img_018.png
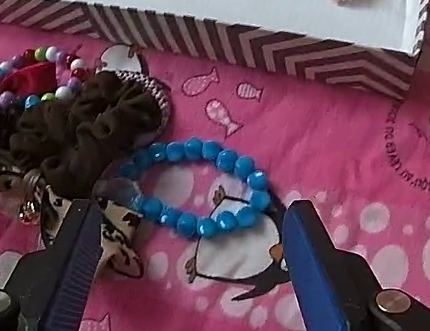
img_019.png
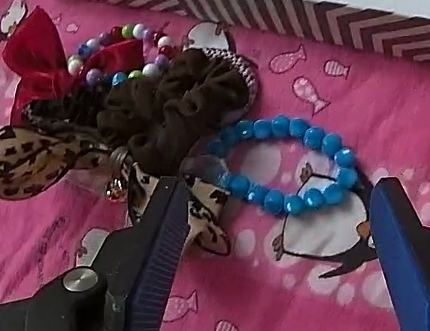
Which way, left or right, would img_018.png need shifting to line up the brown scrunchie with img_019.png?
right
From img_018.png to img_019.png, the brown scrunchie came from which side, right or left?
left
